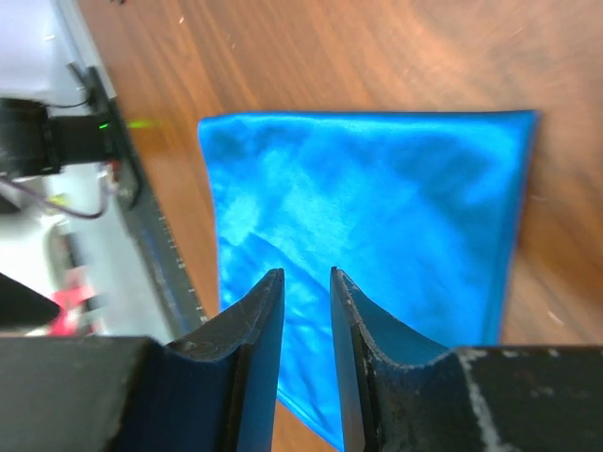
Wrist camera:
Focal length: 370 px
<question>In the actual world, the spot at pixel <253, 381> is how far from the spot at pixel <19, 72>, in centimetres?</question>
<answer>86.5</answer>
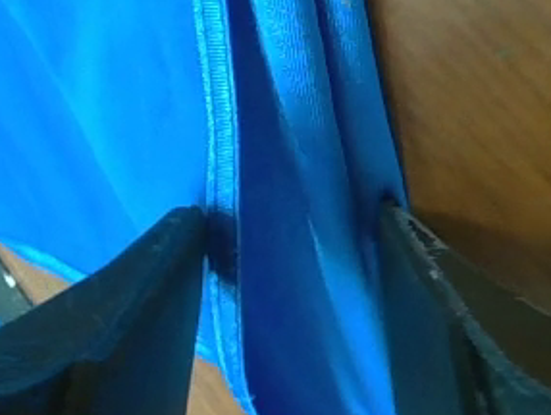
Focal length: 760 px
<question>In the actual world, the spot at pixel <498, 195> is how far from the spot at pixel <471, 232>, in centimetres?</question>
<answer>1.1</answer>
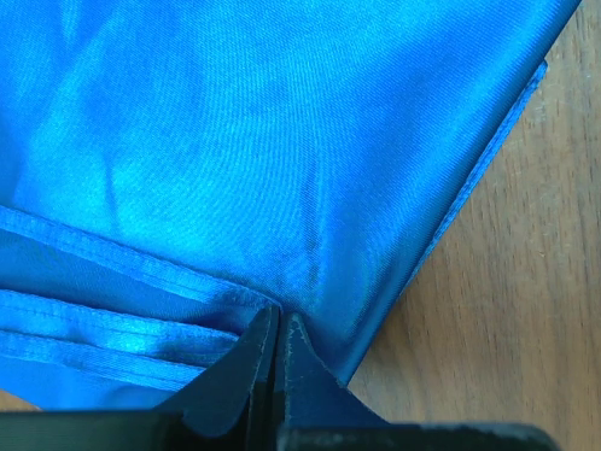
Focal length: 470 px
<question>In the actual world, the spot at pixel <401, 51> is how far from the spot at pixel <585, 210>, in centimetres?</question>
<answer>6.5</answer>
